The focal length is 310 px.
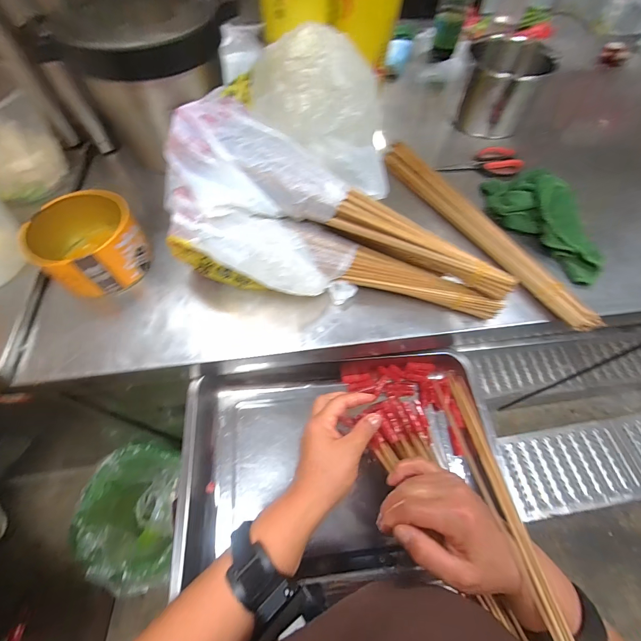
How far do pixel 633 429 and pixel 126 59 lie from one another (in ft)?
5.914

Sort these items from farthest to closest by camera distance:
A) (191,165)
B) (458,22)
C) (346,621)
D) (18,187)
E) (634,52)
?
(634,52), (458,22), (18,187), (191,165), (346,621)

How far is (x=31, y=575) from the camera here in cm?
90.2

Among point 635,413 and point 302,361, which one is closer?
point 302,361

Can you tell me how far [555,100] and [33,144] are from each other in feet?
4.632

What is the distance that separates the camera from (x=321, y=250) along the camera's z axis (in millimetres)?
377

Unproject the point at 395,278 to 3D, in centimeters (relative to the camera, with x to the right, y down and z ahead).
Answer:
(9.5, -5.3, 39.5)

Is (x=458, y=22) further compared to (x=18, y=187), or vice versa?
(x=458, y=22)

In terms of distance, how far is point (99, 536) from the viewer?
2.144ft

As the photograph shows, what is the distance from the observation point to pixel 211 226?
0.339 m

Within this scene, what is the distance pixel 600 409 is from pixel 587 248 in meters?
1.127

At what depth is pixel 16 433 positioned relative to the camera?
3.214 feet

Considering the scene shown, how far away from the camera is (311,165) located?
1.169 ft

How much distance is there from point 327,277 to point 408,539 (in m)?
0.276

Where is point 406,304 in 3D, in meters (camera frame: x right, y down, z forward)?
(0.111, -0.021, 0.405)

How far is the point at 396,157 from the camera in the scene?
0.540 meters

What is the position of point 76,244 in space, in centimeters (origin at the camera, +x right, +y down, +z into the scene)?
(-34.7, -10.8, 44.3)

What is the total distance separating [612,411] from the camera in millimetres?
1198

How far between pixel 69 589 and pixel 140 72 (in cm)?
127.1

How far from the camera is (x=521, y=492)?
1.049 m

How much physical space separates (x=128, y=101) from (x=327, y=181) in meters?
0.363

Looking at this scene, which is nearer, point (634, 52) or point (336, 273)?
point (336, 273)

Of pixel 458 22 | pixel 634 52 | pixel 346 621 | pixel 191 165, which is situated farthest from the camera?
pixel 634 52
